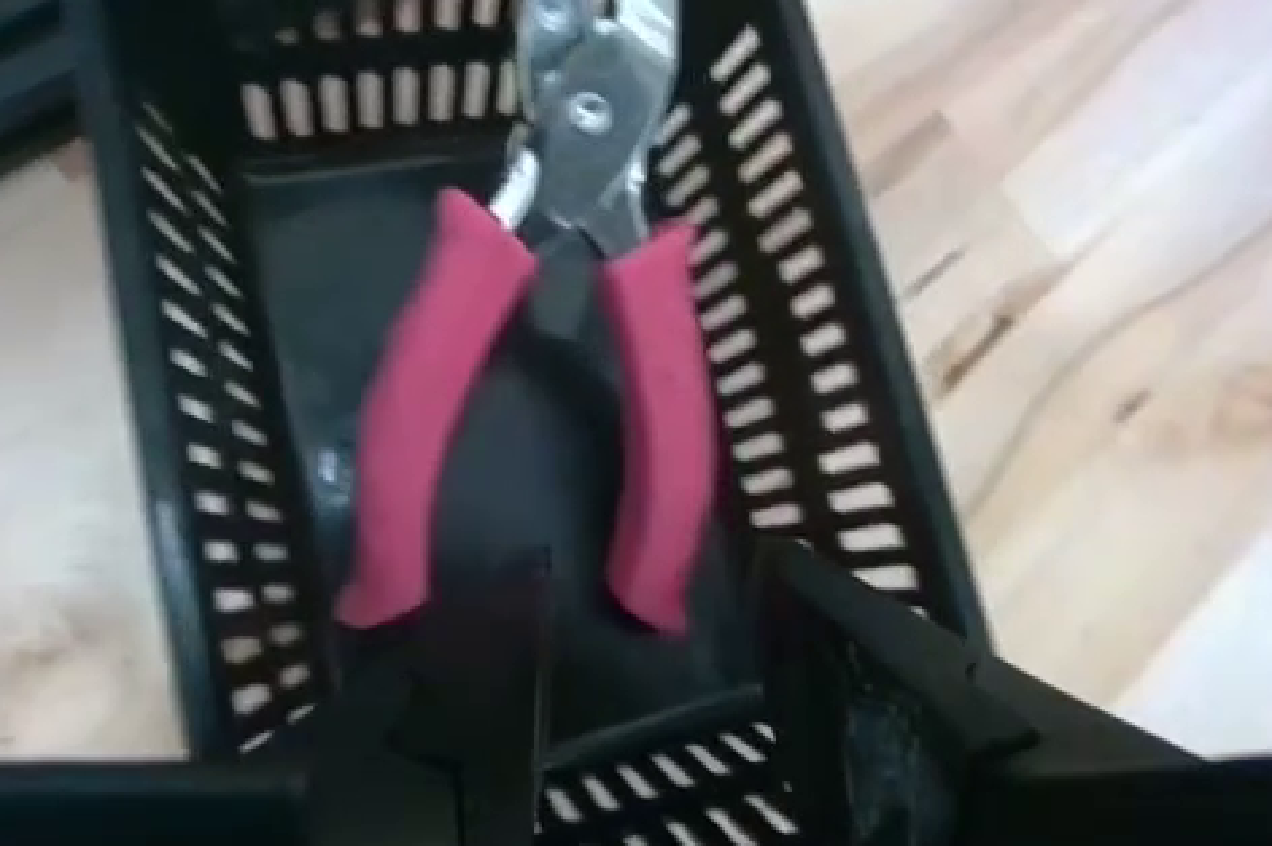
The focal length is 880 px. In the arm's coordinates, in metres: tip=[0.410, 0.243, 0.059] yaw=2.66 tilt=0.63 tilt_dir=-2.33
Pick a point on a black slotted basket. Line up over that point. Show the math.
Black slotted basket: pixel (847, 416)
Spot straight below the gripper: (568, 605)
Error right in the picture ≈ 0.043 m
Error up in the picture ≈ 0.032 m
Picture right, in the arm's axes = (cos(yaw), sin(yaw)) = (cos(2.66), sin(2.66)) = (-0.886, 0.463)
Picture up, in the arm's axes = (-sin(yaw), cos(yaw)) = (-0.463, -0.886)
Move = error right × picture right + error up × picture up = 0.043 × (-0.886, 0.463) + 0.032 × (-0.463, -0.886) = (-0.053, -0.008) m
Goal = tip + move = (0.410, 0.243) + (-0.053, -0.008) = (0.357, 0.235) m
Length of the move = √((-0.053)² + (-0.008)²) = 0.054 m
Lined up before the move (within 0.02 m)? 0.054 ≥ 0.02, so no
